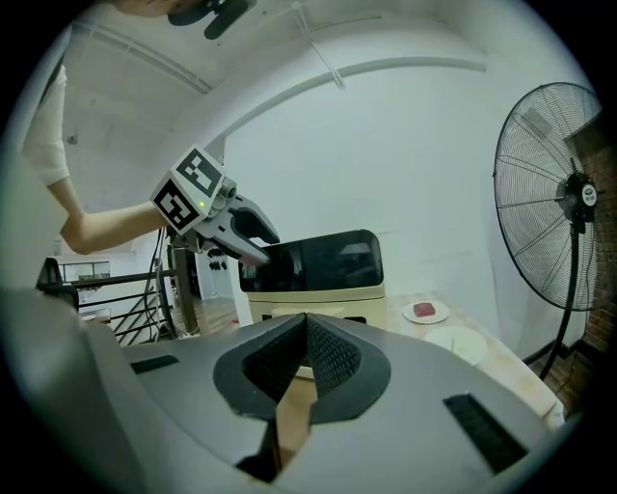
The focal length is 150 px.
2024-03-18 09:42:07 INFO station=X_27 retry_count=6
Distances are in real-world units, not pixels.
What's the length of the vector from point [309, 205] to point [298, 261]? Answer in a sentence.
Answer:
The actual distance between point [309, 205] and point [298, 261] is close to 21.8in.
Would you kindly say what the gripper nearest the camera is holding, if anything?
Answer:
The gripper nearest the camera doesn't appear to be holding anything.
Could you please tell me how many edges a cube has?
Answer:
12 edges
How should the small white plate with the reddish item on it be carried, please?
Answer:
Keep it level
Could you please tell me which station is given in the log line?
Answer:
X_27
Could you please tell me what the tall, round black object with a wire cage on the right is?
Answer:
A pedestal fan
